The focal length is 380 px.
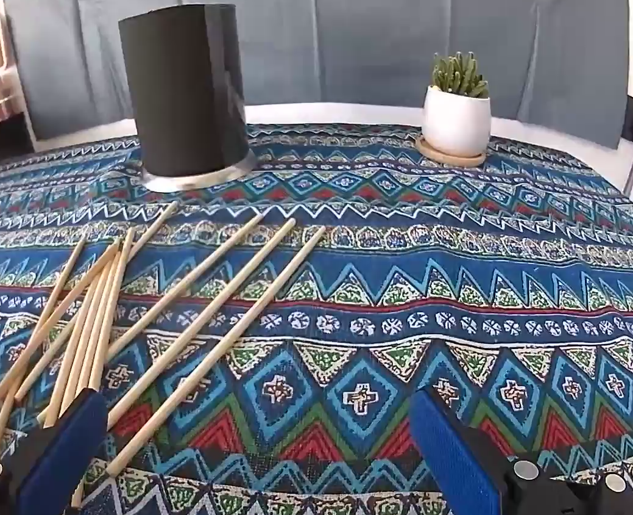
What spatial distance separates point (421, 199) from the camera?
0.985 ft

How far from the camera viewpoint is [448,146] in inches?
14.69

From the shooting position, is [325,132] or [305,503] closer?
[305,503]

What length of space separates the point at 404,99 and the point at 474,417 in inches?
20.63

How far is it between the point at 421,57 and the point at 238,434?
0.568 metres

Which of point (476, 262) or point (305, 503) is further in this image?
point (476, 262)

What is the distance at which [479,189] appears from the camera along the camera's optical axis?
32.5 cm

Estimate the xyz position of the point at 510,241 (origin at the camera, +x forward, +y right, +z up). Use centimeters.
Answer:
(25.2, 14.4, 1.4)

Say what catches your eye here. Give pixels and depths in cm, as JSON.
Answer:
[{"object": "chopsticks", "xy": [99, 320], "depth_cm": 17.2}, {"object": "holder", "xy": [187, 94], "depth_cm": 27.4}, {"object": "white pot", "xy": [454, 118], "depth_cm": 35.1}]

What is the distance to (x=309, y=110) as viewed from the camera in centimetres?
56.8

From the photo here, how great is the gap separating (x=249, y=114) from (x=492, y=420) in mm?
556

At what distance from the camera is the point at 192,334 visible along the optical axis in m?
0.171

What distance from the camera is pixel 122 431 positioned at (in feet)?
0.412

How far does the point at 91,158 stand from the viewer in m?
0.423

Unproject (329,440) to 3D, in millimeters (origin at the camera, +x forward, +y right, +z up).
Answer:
(132, 7, -69)

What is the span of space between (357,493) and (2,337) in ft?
0.678

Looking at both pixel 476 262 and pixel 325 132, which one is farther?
pixel 325 132

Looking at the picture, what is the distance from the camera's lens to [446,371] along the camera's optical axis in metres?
0.158
